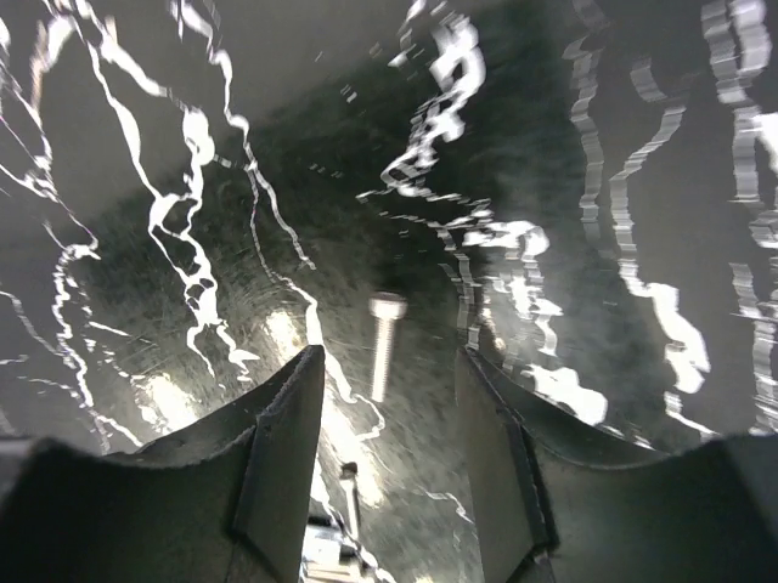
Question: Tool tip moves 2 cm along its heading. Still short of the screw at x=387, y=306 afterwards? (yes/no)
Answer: yes

